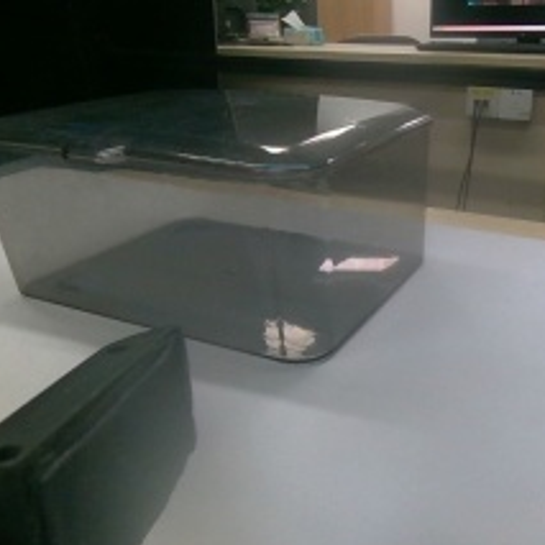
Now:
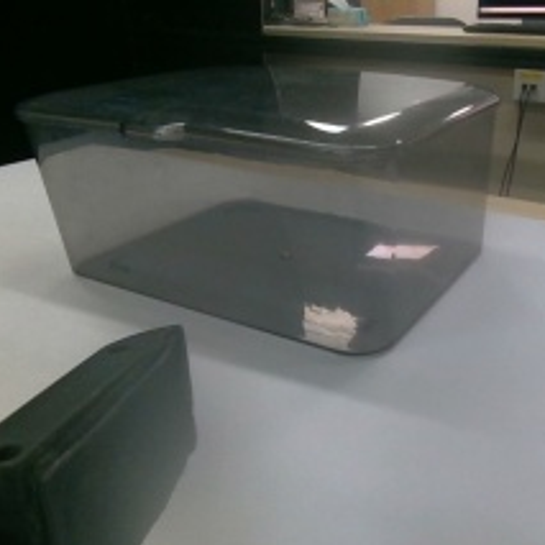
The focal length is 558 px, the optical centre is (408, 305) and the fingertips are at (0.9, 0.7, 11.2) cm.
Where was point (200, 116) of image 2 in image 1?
[141, 139]
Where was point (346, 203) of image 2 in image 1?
[288, 219]
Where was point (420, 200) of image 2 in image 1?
[358, 215]
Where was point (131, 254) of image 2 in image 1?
[80, 274]
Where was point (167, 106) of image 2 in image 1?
[110, 130]
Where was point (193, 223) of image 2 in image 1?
[139, 242]
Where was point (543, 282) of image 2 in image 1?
[484, 290]
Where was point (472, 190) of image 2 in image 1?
[411, 204]
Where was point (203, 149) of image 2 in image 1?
[150, 170]
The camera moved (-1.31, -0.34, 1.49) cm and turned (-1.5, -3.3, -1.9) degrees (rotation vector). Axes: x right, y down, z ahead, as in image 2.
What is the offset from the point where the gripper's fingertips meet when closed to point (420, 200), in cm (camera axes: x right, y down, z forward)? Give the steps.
Match in image 1: (358, 215)
Lens distortion: small
Corrected for the turn = (358, 215) rotated by (1.5, 3.3, 1.9) degrees = (393, 199)
Shift in x = 393 - 420 = -27 px
Pixels from centre = 393 - 408 = -15 px
Depth = (focal length * move right - pixels from centre * move ahead) / shift = (558 * (-1.31) - (-15) * 1.49) / (-27) = (-730.98 - (-22.35)) / (-27) = -708.63 / (-27) = 26.2 cm
Right of the camera = (x - centre x) * depth / focal length = (420 - 408) * 26.2 / 558 = 0.6 cm
Down from the camera = (y - centre y) * depth / focal length = (200 - 305) * 26.2 / 558 = -4.9 cm
From the fingertips = (right, down, depth) - fingertips = (0.6, -4.9, 26.2) - (0.9, 0.7, 11.2) = (-0.3, -5.6, 15.0) cm
Would the fingertips close on that exact spot? no
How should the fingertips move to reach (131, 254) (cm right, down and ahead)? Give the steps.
Match in image 1: (80, 274)
Lens distortion: small
Corrected for the turn = (80, 274) rotated by (1.5, 3.3, 1.9) degrees = (123, 250)
Shift in x = 123 - 131 = -8 px, too small to triangulate
Depth ~ 30.6 cm
Right of the camera = (x - centre x) * depth / focal length = (131 - 408) * 30.6 / 558 = -15.2 cm
Down from the camera = (y - centre y) * depth / focal length = (254 - 305) * 30.6 / 558 = -2.8 cm
From the fingertips = (right, down, depth) - fingertips = (-15.2, -2.8, 30.6) - (0.9, 0.7, 11.2) = (-16.1, -3.5, 19.4) cm
Would the fingertips close on that exact spot? no
